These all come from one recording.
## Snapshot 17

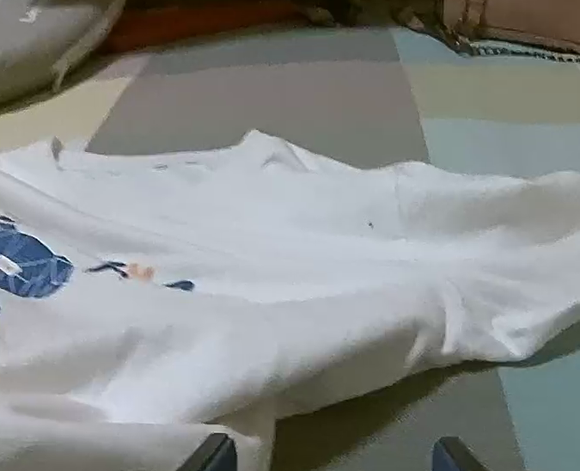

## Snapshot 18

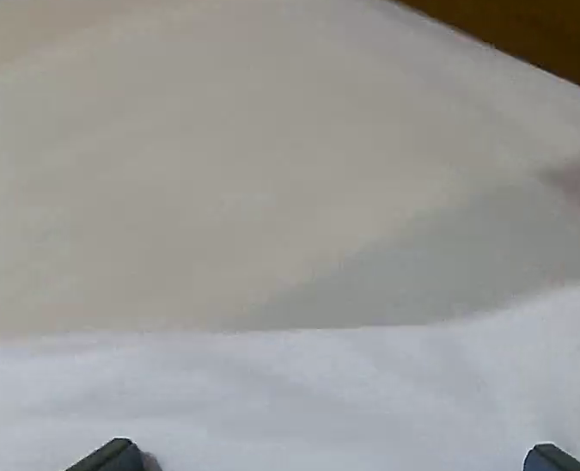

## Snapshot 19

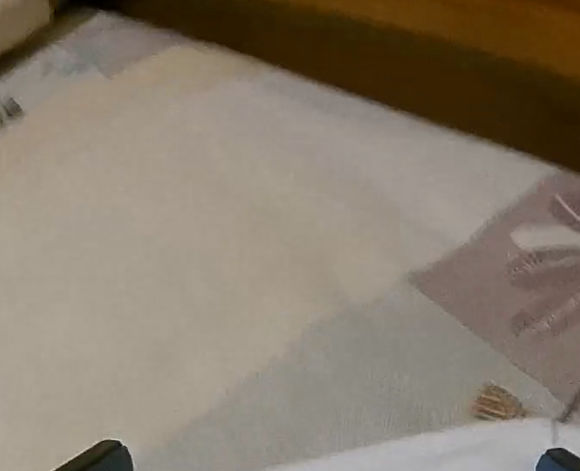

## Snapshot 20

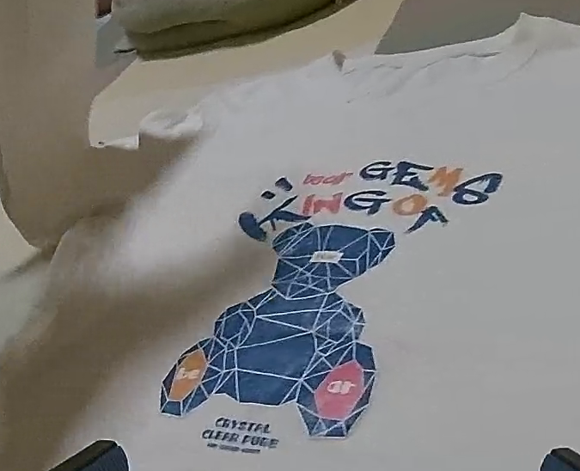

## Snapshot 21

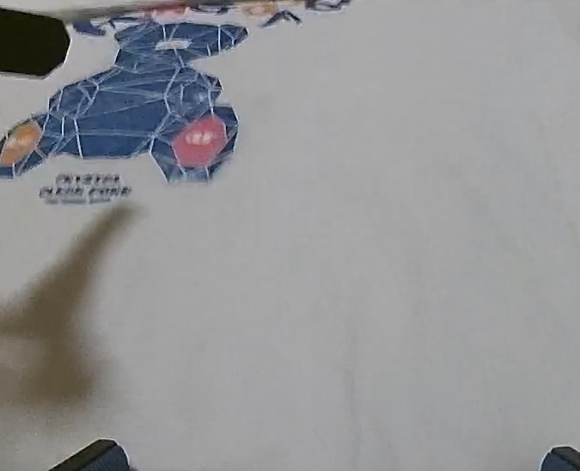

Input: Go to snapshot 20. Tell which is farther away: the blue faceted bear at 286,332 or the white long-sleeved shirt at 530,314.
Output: Looks like the blue faceted bear.
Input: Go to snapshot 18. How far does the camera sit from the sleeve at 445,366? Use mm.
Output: That's 170 mm.
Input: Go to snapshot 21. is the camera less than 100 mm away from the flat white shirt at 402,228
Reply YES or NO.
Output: NO
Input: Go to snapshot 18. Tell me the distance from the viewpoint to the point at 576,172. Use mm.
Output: About 236 mm from the camera.
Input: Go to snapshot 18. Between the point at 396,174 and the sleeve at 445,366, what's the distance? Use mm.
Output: Somewhere around 90 mm.
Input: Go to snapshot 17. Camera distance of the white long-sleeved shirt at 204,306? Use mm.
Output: Around 236 mm.
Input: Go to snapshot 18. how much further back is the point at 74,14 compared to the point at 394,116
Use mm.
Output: The point at 74,14 is farther by 105 mm.
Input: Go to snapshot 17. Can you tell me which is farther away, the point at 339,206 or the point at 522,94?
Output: The more distant is the point at 522,94.
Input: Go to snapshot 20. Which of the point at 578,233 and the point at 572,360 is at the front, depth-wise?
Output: That's the point at 572,360.
